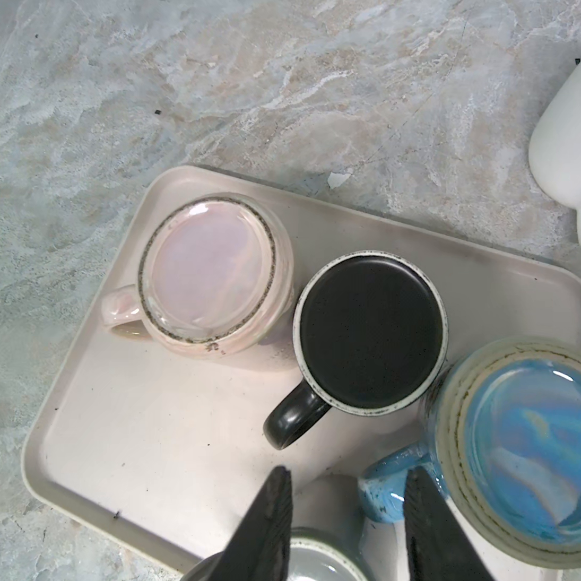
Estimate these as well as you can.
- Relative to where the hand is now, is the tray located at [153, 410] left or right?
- My answer: left.
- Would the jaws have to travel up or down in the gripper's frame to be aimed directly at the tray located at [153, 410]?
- Go down.
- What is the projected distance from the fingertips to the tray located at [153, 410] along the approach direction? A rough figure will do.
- Looks like 14 centimeters.
